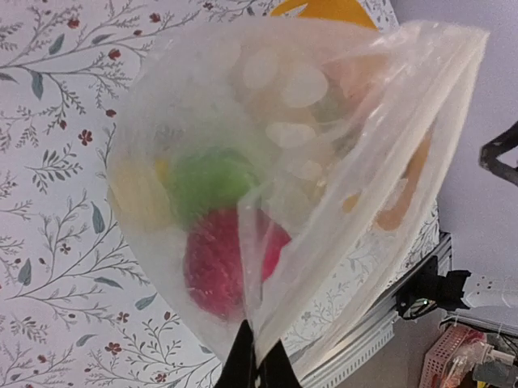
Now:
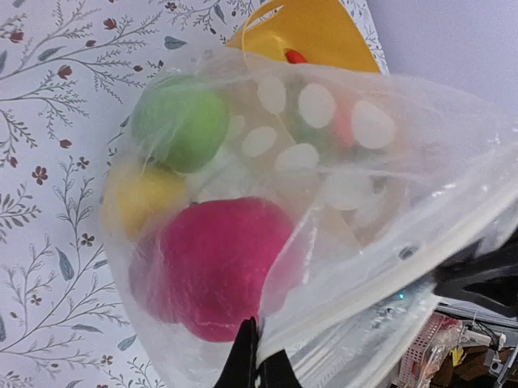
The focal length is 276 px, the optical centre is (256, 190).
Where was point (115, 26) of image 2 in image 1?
[159, 19]
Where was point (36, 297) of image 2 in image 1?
[65, 245]
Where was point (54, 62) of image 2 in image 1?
[105, 46]
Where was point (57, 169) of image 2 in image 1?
[101, 133]
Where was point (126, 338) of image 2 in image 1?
[145, 297]
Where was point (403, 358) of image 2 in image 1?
[424, 370]
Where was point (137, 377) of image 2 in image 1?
[149, 339]
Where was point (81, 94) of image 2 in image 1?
[127, 73]
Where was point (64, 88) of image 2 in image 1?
[113, 67]
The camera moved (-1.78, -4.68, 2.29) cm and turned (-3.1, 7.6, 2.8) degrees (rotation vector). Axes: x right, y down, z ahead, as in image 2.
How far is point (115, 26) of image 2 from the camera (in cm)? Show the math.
Match in image 1: (159, 19)
Lens distortion: too large to triangulate
Depth ≈ 23.9 cm
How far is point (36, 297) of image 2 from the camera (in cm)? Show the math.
Match in image 1: (65, 245)
Lens distortion: too large to triangulate
Depth ≈ 19.8 cm
